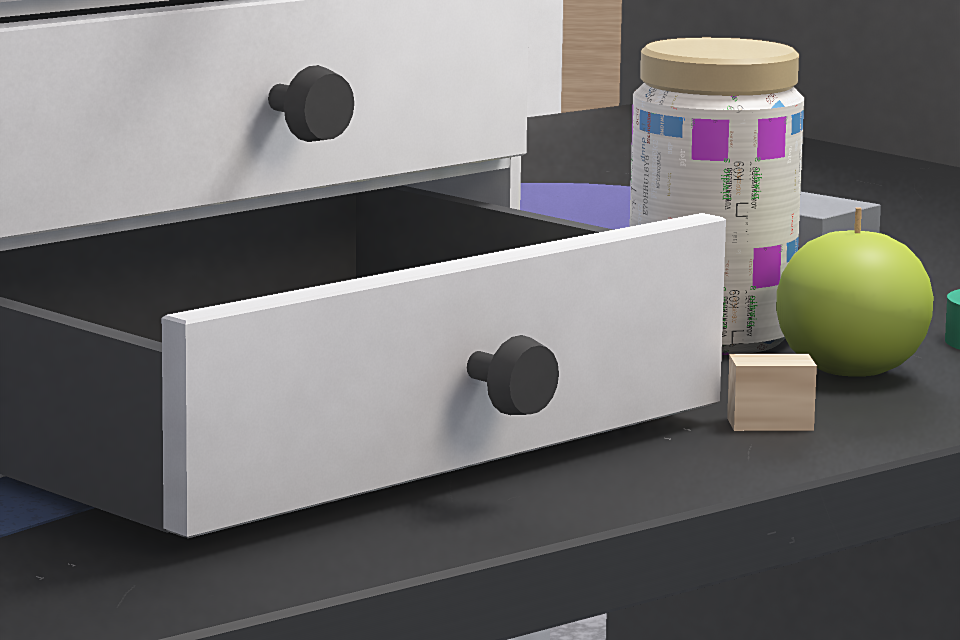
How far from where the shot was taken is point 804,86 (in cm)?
178.3

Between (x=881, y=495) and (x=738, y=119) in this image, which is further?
(x=738, y=119)

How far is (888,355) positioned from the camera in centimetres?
121.5

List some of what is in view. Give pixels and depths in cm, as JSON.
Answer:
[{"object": "block", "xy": [771, 392], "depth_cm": 115.0}]

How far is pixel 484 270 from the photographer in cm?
105.9

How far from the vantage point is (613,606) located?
40.66 inches

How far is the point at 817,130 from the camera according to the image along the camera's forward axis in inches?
70.08

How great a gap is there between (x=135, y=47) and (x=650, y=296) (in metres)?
0.21

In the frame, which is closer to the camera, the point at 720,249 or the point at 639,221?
the point at 720,249

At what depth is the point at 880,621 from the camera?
179.5cm

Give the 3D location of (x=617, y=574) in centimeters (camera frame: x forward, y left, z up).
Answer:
(103.1, -4.6, -8.5)

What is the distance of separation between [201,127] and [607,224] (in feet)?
1.36

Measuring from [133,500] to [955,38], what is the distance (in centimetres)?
80.9

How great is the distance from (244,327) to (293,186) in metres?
0.15

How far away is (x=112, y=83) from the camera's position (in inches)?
41.91

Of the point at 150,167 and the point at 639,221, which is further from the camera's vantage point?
the point at 639,221

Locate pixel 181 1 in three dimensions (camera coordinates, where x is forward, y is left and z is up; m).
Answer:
(1.328, 0.129, 0.138)

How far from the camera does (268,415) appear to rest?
1000 millimetres
